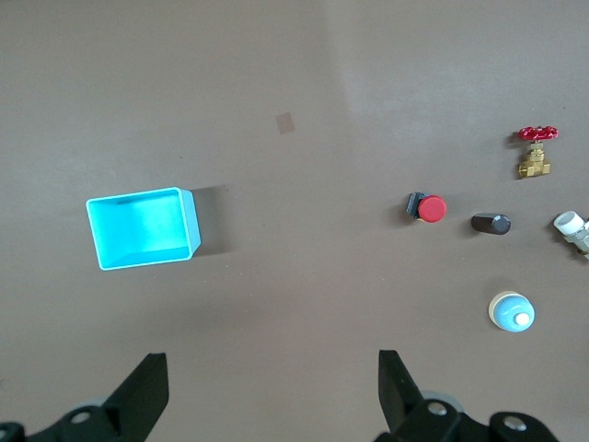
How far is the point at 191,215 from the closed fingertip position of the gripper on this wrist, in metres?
0.43

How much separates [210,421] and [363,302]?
13.86 inches

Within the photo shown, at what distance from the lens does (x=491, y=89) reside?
0.55m

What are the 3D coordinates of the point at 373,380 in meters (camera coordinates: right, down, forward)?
(0.132, 0.271, 0.617)

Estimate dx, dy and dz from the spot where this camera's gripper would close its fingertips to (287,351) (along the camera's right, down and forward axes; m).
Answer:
(-0.007, 0.156, 0.451)

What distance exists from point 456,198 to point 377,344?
0.908ft

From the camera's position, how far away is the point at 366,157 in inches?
22.26

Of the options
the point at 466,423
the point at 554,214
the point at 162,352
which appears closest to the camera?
the point at 466,423

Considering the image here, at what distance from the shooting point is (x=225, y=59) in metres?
0.55

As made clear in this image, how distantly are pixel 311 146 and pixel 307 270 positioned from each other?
0.659 feet

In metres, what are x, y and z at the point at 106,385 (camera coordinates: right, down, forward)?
(-0.344, 0.288, 0.636)

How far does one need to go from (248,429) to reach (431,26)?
737 mm

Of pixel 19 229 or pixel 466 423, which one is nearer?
pixel 466 423

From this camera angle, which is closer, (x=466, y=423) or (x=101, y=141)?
(x=466, y=423)

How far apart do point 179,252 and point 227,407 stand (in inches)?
11.71

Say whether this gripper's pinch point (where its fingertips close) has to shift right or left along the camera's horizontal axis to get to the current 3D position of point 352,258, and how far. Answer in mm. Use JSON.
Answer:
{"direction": "right", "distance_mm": 100}

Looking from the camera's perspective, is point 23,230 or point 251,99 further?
point 23,230

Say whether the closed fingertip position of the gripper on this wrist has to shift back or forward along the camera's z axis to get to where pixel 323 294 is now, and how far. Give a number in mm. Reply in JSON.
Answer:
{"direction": "forward", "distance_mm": 435}

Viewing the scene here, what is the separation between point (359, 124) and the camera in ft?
1.83

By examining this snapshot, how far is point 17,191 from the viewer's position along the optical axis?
23.27 inches

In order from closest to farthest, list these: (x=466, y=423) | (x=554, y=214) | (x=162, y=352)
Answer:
(x=466, y=423) → (x=554, y=214) → (x=162, y=352)

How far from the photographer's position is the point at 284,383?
2.045 ft

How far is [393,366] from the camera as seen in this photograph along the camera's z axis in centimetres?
13.2

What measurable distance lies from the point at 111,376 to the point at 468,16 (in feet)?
2.74

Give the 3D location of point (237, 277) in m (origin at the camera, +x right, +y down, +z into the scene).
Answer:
(-0.100, 0.088, 0.600)

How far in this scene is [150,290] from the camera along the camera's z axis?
0.61 meters

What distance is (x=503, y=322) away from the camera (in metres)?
0.57
